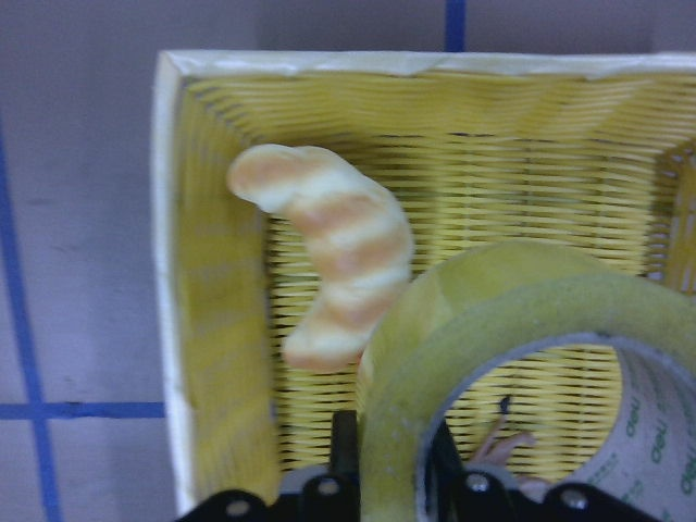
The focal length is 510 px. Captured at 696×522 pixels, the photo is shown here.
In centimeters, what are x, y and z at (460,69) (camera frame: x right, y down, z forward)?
(4.2, -7.4, 19.2)

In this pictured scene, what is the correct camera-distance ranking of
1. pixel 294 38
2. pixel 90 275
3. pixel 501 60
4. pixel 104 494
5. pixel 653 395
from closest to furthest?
pixel 653 395, pixel 501 60, pixel 294 38, pixel 90 275, pixel 104 494

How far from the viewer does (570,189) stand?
25.9cm

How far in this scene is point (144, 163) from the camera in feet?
0.848

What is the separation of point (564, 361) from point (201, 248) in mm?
200

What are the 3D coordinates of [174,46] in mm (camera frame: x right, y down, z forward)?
(-86, -106, 247)

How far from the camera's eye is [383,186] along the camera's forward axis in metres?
0.257

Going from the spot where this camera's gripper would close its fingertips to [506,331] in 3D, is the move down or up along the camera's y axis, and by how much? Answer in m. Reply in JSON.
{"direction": "up", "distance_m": 0.042}

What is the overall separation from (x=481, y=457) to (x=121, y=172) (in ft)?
0.816

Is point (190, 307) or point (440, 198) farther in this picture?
point (440, 198)

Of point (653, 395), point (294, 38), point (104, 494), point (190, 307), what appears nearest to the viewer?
point (653, 395)

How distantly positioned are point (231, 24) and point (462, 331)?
0.659 feet

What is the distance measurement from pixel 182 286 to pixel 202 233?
0.025 meters

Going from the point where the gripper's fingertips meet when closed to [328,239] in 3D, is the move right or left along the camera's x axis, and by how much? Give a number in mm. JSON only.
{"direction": "left", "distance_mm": 21}

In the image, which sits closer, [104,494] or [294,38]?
[294,38]

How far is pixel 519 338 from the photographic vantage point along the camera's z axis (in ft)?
0.391

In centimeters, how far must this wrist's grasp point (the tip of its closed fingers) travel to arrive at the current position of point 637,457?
8.2

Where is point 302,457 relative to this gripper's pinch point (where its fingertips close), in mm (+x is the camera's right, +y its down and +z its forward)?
(-39, 53, 127)

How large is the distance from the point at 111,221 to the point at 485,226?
0.642 feet

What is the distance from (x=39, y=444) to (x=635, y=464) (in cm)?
30.4

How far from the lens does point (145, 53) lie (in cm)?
24.7

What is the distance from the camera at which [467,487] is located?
0.365 ft

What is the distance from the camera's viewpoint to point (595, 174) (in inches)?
10.08

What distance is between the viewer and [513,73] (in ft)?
0.633

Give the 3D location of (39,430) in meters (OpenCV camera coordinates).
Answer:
(-0.178, 0.097, 0.289)

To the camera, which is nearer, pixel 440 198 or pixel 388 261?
pixel 388 261

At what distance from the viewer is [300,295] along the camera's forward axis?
0.881ft
